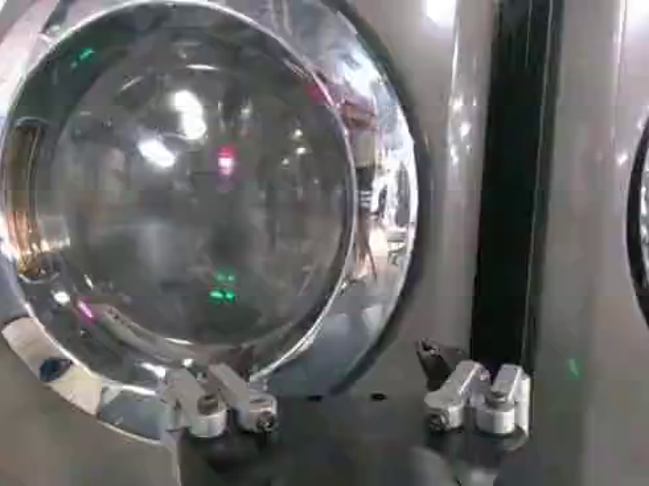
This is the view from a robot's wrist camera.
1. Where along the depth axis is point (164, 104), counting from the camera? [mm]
539 mm.
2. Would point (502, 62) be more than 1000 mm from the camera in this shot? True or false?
False.
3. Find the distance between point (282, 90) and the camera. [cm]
51.4 cm.
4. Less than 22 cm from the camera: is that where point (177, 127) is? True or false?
False.
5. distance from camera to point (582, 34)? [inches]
17.8 in.
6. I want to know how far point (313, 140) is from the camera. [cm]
51.5 cm.
